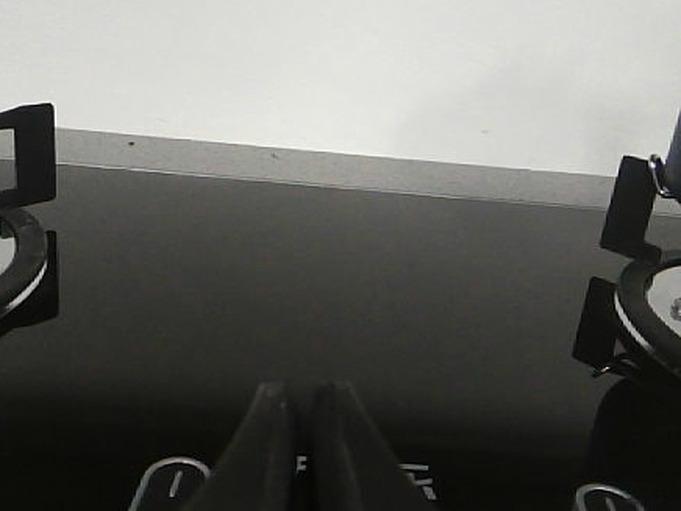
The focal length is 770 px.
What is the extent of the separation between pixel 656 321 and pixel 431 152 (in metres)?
0.269

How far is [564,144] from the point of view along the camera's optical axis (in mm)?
584

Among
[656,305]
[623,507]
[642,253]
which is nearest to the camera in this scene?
[623,507]

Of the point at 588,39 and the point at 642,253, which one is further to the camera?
the point at 588,39

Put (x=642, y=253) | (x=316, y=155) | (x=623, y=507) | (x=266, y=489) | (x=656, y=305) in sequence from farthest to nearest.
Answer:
1. (x=316, y=155)
2. (x=642, y=253)
3. (x=656, y=305)
4. (x=623, y=507)
5. (x=266, y=489)

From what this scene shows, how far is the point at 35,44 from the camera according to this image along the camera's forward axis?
52.5 cm

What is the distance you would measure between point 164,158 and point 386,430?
12.18 inches

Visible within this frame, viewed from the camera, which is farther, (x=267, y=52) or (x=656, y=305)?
(x=267, y=52)

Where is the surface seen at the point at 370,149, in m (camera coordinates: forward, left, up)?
(0.575, -0.023, 0.080)

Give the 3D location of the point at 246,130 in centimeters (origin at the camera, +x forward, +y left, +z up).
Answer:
(56.2, 7.0, 9.2)

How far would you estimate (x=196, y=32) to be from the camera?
1.737 ft

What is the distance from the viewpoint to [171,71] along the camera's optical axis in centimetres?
54.0

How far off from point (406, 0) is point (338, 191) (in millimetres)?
149

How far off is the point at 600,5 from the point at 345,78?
184mm

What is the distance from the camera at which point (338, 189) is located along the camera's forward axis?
49.6cm

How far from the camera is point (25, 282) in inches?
12.67

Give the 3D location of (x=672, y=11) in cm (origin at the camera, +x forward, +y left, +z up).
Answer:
(54.8, -23.2, 17.1)

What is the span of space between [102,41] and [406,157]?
0.770 feet

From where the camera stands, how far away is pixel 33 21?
0.518 meters

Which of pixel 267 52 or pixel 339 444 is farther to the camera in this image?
pixel 267 52

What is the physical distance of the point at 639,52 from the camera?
55.8cm

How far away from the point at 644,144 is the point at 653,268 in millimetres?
230

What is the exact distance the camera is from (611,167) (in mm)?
595
